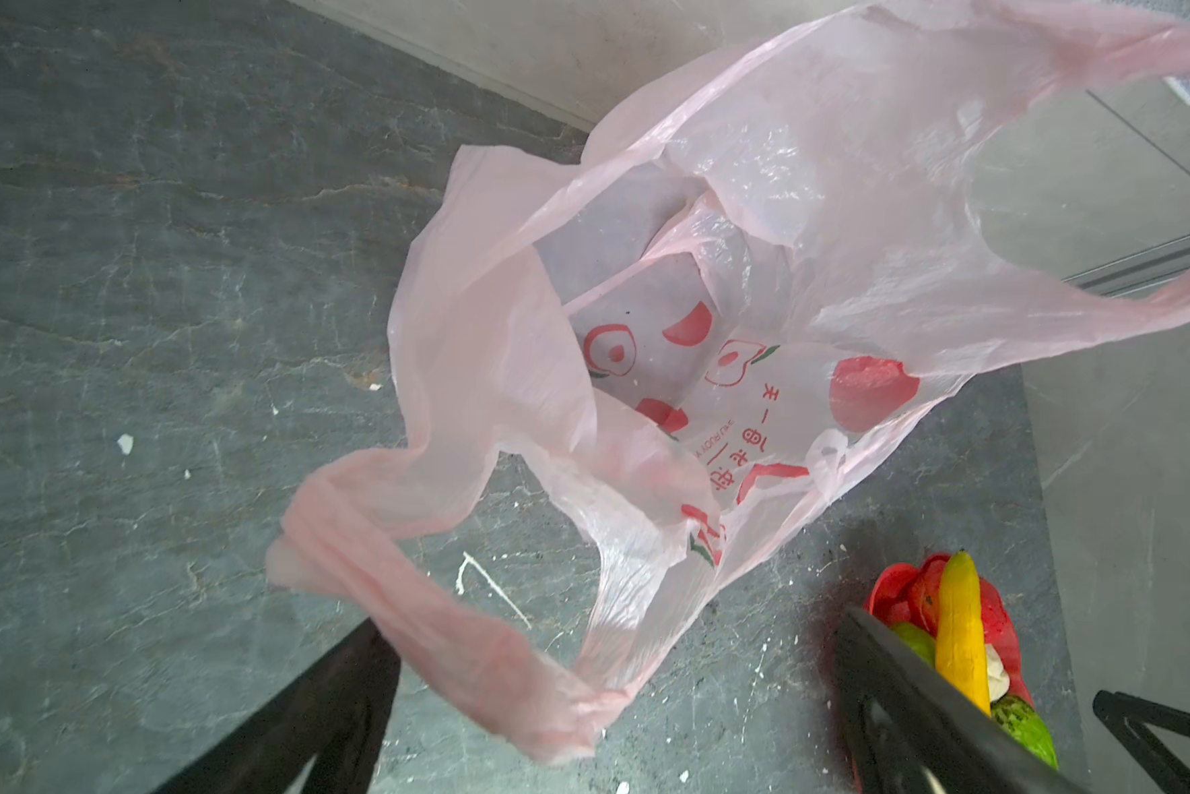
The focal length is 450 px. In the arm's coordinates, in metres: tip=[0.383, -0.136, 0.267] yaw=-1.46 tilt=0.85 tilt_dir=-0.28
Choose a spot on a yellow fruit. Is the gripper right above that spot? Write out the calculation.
Yellow fruit: pixel (962, 650)
Spot straight below the gripper: (470, 571)
Error right in the picture: about 0.373 m
Error up in the picture: about -0.064 m
Picture right, in the arm's axes = (cos(yaw), sin(yaw)) = (cos(-1.46), sin(-1.46)) = (0.111, -0.994)
Picture up, in the arm's axes = (-sin(yaw), cos(yaw)) = (0.994, 0.111)
Move = error right * picture right + error up * picture up = 0.373 * (0.111, -0.994) + (-0.064) * (0.994, 0.111) = (-0.022, -0.378) m
Goal = tip + move = (0.383, -0.136) + (-0.022, -0.378) = (0.361, -0.514) m
Distance to move = sqrt((-0.022)^2 + (-0.378)^2) = 0.379 m
Lined up (within 0.02 m)? 0.379 >= 0.02, so no
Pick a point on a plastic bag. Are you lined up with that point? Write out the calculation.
Plastic bag: pixel (747, 284)
Spot straight below the gripper: (470, 571)
Error right in the picture: about 0.204 m
Error up in the picture: about 0.215 m
Picture right, in the arm's axes = (cos(yaw), sin(yaw)) = (cos(-1.46), sin(-1.46)) = (0.111, -0.994)
Picture up, in the arm's axes = (-sin(yaw), cos(yaw)) = (0.994, 0.111)
Move = error right * picture right + error up * picture up = 0.204 * (0.111, -0.994) + 0.215 * (0.994, 0.111) = (0.236, -0.179) m
Goal = tip + move = (0.383, -0.136) + (0.236, -0.179) = (0.619, -0.315) m
Distance to move = sqrt(0.236^2 + (-0.179)^2) = 0.296 m
Lined up (within 0.02 m)? 0.296 >= 0.02, so no
